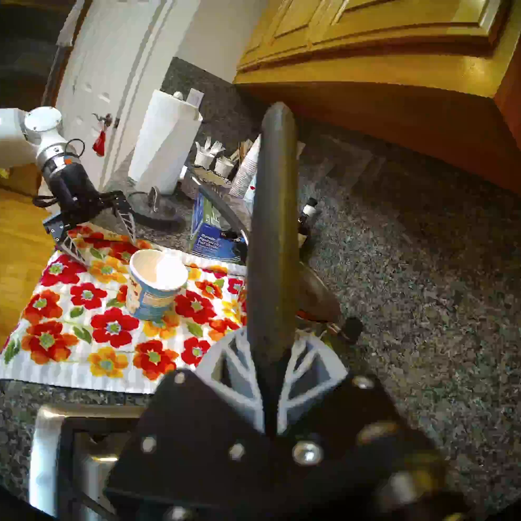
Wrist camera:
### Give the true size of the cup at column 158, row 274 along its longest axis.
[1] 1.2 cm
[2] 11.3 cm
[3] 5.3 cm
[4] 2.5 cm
[2] 11.3 cm

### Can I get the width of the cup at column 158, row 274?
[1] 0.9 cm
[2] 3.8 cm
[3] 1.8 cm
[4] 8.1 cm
[4] 8.1 cm

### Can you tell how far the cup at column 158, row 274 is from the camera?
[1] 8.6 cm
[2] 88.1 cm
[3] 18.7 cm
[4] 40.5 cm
[4] 40.5 cm

